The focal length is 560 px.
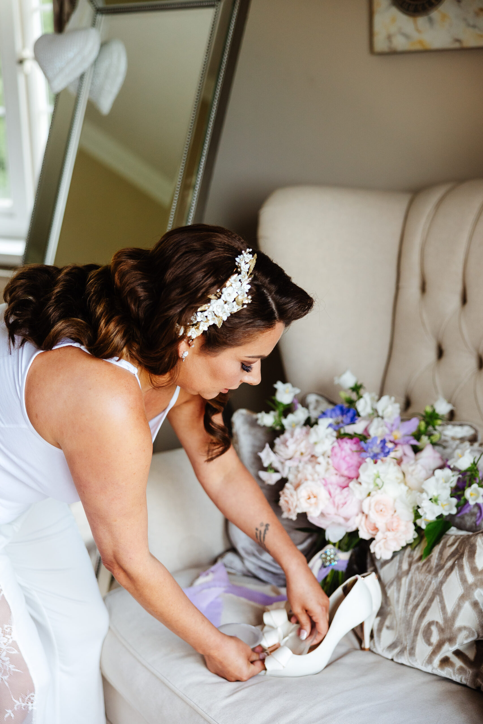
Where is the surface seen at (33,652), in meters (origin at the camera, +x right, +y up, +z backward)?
(-0.42, -0.59, -1.15)

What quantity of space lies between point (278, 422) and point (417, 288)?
0.61 m

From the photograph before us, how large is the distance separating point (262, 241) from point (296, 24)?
3.09 feet

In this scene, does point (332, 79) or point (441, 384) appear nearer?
point (441, 384)

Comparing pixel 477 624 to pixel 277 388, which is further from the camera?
pixel 277 388

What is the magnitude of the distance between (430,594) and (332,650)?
0.77ft

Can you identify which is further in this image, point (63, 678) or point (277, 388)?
point (277, 388)

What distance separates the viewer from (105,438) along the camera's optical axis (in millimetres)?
927

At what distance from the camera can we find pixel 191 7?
2.10 meters

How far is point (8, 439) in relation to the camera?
1.06m

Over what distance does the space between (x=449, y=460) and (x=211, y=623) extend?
0.63 meters

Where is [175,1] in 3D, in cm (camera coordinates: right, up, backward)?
(-25, 136, -212)

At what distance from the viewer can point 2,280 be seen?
297 cm

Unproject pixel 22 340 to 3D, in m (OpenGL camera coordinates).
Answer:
(-0.40, 0.04, -1.02)

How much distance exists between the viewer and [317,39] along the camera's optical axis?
2.07 meters

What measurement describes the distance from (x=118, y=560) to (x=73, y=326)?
1.41ft

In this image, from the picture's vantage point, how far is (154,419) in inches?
51.7

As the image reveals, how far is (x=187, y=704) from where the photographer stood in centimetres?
109

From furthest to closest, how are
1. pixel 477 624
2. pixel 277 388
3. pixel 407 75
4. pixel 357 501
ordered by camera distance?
pixel 407 75 → pixel 277 388 → pixel 357 501 → pixel 477 624

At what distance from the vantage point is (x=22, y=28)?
10.4 feet

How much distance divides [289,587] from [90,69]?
6.79ft

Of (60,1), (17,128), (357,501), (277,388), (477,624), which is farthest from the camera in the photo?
(17,128)

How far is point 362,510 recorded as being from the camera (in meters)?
1.28
